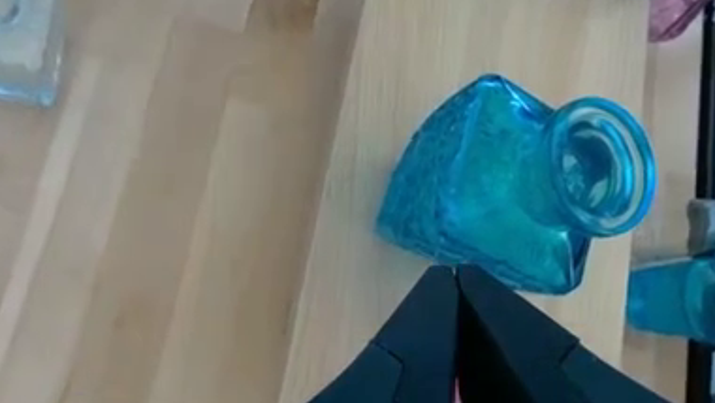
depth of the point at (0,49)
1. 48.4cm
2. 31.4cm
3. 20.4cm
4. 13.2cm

2

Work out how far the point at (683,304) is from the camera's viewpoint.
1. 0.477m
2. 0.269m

1

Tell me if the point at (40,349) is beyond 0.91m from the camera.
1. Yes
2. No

2

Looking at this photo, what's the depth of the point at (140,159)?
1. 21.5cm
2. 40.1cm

2

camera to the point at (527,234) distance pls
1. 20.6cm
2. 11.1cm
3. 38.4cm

1

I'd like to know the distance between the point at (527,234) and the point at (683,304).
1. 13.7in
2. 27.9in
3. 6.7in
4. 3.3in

1

